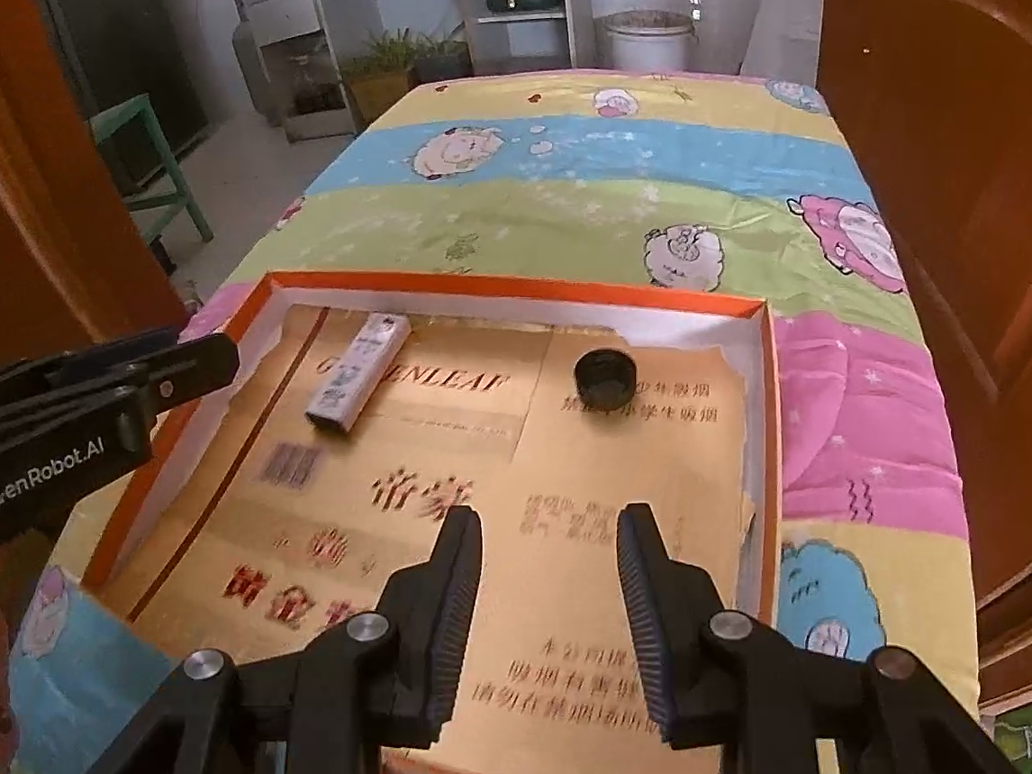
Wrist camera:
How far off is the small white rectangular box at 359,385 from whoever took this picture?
The camera is separated from the small white rectangular box at 359,385 by 273 mm.

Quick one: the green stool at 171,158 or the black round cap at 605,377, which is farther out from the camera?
Given the black round cap at 605,377 and the green stool at 171,158, the farther one from the lens is the green stool.

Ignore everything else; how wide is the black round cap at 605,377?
A grasp on the black round cap at 605,377 requires a jaw opening of about 30 mm.

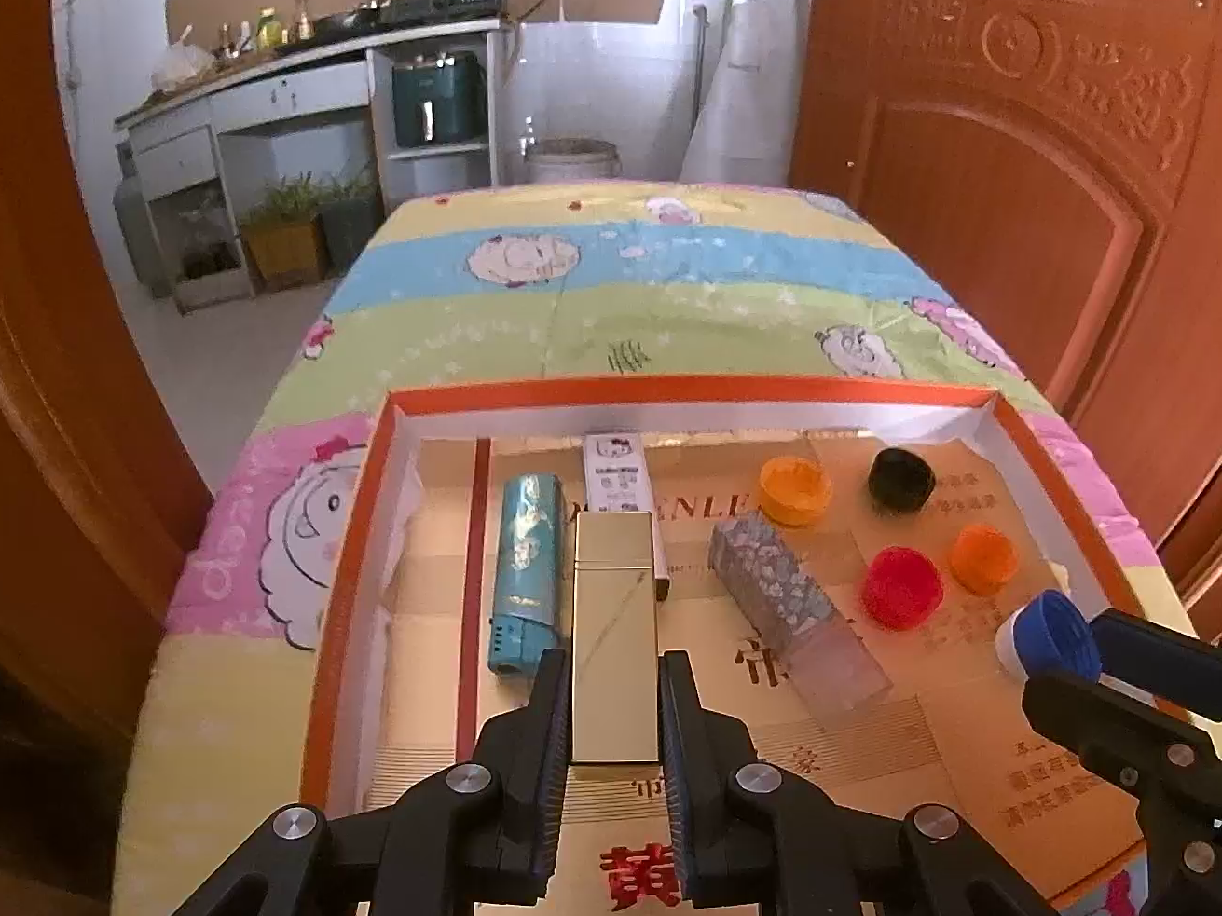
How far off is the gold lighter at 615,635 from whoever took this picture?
The camera is separated from the gold lighter at 615,635 by 120 mm.

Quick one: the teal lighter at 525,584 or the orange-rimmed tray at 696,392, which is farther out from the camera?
Given the orange-rimmed tray at 696,392 and the teal lighter at 525,584, the farther one from the lens is the orange-rimmed tray.

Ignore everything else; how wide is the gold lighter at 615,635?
A grasp on the gold lighter at 615,635 requires a jaw opening of about 18 mm.

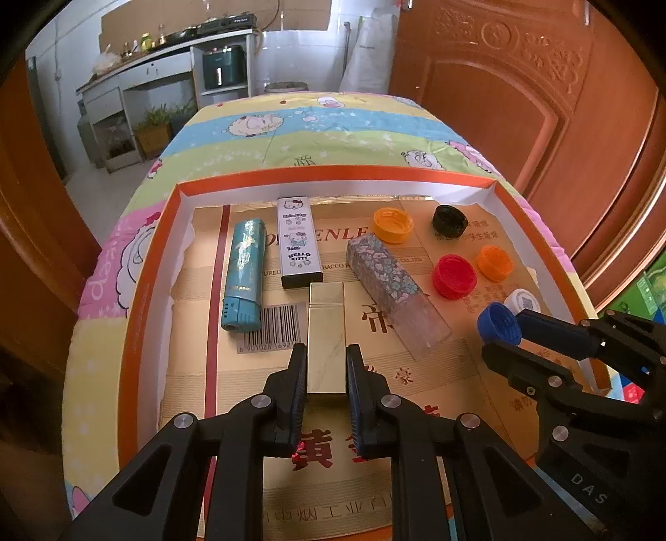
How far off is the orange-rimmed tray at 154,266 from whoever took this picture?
The camera is separated from the orange-rimmed tray at 154,266 by 135 mm.

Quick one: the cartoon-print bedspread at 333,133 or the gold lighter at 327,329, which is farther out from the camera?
Given the gold lighter at 327,329 and the cartoon-print bedspread at 333,133, the farther one from the lens is the cartoon-print bedspread.

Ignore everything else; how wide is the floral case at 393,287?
A grasp on the floral case at 393,287 requires a jaw opening of about 25 mm.

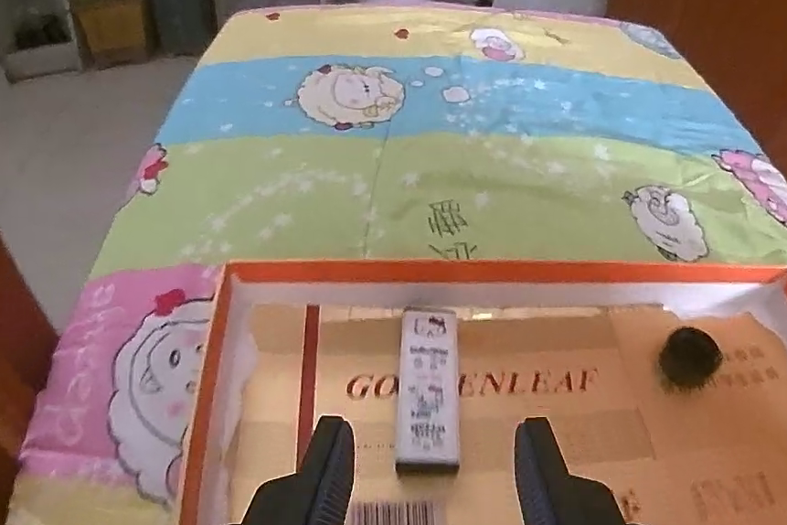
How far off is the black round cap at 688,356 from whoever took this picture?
The camera is separated from the black round cap at 688,356 by 257 mm.

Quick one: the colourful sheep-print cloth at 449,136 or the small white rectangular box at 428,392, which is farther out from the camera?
Given the small white rectangular box at 428,392 and the colourful sheep-print cloth at 449,136, the farther one from the lens is the colourful sheep-print cloth.

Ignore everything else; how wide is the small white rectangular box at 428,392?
A grasp on the small white rectangular box at 428,392 requires a jaw opening of about 26 mm.

